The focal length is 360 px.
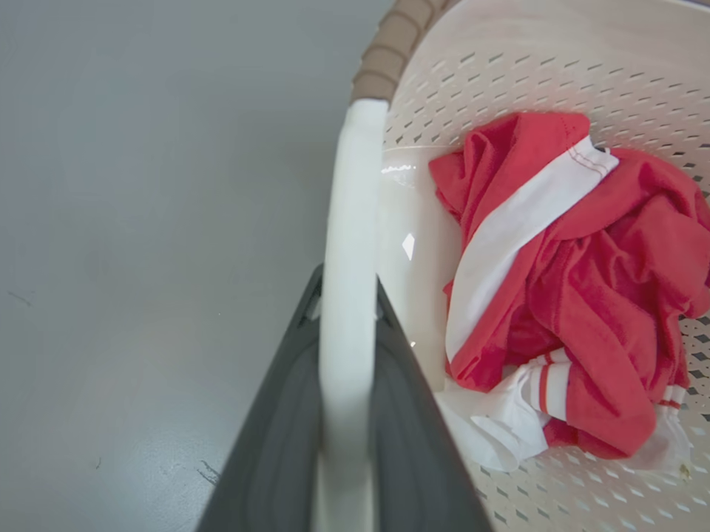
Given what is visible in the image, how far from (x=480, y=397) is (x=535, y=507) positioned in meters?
0.061

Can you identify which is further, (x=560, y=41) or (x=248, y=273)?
(x=248, y=273)

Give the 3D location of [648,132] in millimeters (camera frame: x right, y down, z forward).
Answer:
(161, -73, 200)

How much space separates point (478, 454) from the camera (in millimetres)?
188

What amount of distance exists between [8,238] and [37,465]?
5.47 inches

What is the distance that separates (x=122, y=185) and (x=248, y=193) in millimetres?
77

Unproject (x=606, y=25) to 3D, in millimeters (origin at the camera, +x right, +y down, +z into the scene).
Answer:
(99, -94, 140)

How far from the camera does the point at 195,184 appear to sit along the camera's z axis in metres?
0.218

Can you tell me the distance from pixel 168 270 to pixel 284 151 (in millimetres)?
104

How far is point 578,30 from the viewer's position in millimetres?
143

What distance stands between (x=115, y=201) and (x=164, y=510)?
192 millimetres

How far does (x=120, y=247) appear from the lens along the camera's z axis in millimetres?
211

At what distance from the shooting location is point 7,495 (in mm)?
199

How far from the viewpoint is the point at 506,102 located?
18.3cm

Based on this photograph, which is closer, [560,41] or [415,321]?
[560,41]

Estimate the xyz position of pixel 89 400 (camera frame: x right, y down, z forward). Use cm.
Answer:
(-16.1, 8.2, 20.8)

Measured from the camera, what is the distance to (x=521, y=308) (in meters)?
0.186

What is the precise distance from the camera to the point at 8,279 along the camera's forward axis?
0.198 metres

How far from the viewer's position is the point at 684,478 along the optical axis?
0.636 ft

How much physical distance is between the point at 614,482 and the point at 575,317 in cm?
10.3
